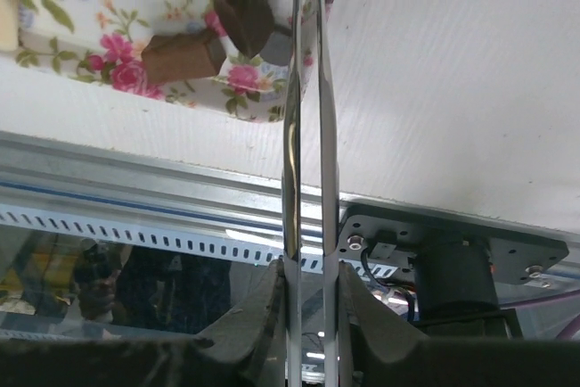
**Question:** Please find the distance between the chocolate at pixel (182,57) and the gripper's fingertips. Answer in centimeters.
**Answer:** 11.4 cm

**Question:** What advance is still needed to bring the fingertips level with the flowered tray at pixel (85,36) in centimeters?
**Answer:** 10.9 cm

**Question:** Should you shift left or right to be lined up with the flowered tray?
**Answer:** Left

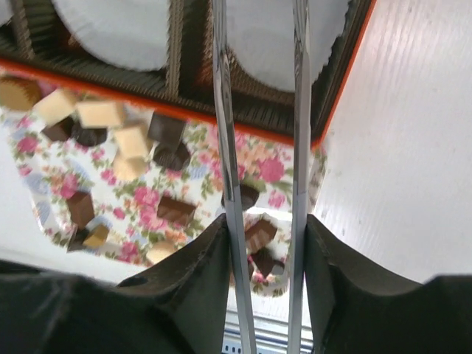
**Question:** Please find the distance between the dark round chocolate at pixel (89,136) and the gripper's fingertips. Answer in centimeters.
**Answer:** 21.4 cm

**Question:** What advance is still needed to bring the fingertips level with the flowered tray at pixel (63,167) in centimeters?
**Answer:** 13.7 cm

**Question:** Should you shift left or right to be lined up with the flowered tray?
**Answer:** Left

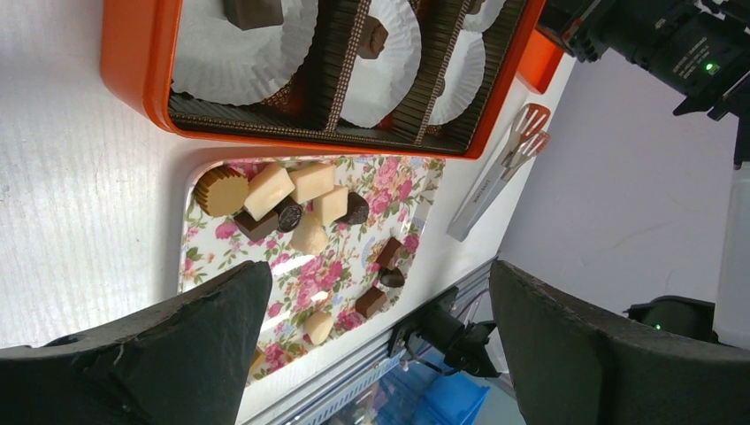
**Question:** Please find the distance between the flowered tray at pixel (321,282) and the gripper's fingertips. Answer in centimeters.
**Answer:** 24.0 cm

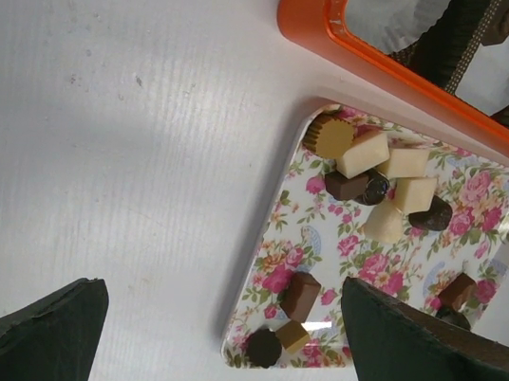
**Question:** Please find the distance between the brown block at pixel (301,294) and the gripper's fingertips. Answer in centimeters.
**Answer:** 17.9 cm

